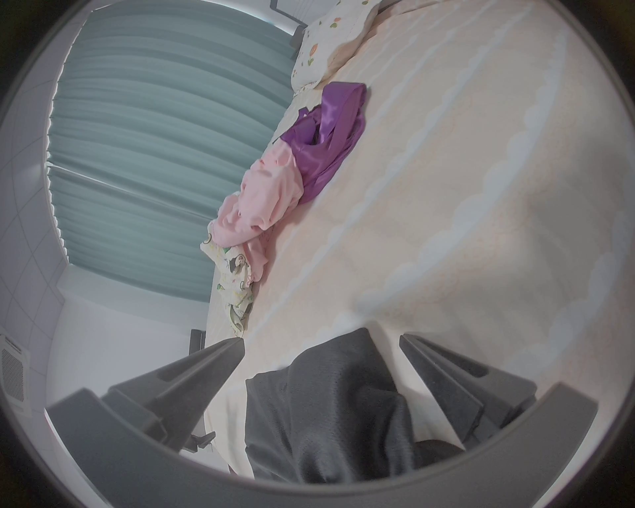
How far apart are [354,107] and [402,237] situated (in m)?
0.181

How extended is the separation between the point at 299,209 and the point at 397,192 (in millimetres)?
164

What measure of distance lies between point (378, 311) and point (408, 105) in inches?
7.65

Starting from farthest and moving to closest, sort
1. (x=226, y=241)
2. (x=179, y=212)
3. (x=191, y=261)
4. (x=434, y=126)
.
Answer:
(x=191, y=261) > (x=179, y=212) > (x=226, y=241) > (x=434, y=126)

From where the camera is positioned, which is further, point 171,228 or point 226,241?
point 171,228

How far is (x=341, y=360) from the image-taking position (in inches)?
3.74

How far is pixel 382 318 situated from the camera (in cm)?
10.6

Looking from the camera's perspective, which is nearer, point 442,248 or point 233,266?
point 442,248

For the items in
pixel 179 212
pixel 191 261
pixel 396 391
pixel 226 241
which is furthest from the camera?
pixel 191 261

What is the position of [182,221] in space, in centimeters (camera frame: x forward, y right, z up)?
(144.7, -136.8, 34.0)

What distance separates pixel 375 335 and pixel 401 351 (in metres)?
0.021

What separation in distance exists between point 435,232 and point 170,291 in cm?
304.8

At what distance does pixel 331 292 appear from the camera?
0.153m

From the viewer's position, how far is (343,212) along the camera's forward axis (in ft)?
0.557

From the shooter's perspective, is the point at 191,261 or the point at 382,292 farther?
the point at 191,261

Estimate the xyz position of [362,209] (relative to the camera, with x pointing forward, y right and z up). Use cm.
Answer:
(14.8, 4.0, 4.0)

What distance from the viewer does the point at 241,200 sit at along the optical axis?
21.5cm

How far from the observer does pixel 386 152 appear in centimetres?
13.9

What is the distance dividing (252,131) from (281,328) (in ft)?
4.857

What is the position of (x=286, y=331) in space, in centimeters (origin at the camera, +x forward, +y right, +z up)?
(19.7, -3.7, -9.4)

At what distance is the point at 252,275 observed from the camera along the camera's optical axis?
0.274 metres

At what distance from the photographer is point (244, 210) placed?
0.676 ft

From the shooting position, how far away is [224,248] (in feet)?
0.895
